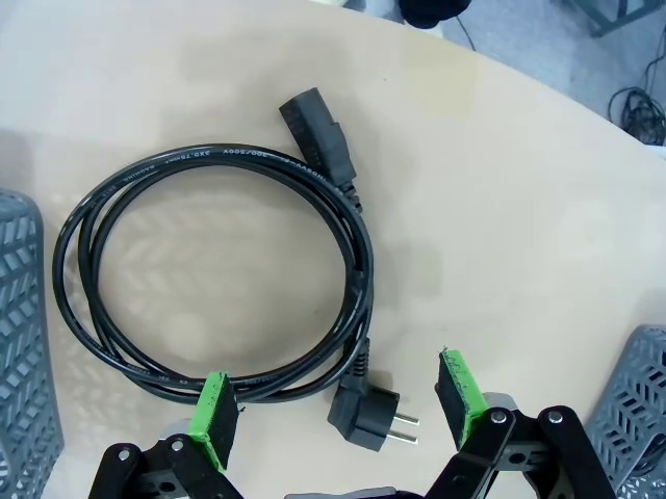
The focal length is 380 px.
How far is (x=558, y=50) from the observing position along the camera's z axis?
99.4cm

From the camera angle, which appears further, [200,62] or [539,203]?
[539,203]

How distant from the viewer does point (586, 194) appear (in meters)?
0.203

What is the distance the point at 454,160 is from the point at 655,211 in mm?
192

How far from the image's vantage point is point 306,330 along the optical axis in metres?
0.202

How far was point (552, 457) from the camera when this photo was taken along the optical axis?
80mm

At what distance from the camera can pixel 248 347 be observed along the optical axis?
0.201 m

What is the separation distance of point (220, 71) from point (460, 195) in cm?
13.9

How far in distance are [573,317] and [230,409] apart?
23.2cm

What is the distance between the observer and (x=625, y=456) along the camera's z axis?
20.6 cm

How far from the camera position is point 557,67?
3.317ft

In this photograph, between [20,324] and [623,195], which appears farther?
[623,195]

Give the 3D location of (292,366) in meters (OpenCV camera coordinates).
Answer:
(-0.020, 0.057, 0.186)

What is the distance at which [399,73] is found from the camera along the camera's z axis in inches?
6.75

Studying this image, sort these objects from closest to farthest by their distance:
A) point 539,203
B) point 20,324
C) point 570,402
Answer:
point 20,324 < point 539,203 < point 570,402

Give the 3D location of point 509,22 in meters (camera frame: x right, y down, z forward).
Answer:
(0.571, -0.748, 0.955)

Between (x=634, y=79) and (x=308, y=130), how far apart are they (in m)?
1.669
